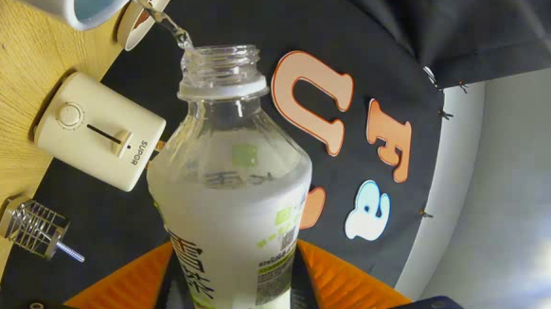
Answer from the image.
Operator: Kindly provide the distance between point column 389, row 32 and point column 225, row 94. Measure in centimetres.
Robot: 131.9 centimetres
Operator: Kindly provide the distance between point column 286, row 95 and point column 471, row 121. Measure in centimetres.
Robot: 203.1 centimetres
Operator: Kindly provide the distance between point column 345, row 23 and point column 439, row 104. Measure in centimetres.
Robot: 79.4 centimetres
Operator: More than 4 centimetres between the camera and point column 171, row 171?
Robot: yes
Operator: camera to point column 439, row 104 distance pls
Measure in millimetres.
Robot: 1449 millimetres
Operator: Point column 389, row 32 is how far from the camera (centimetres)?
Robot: 116.9 centimetres
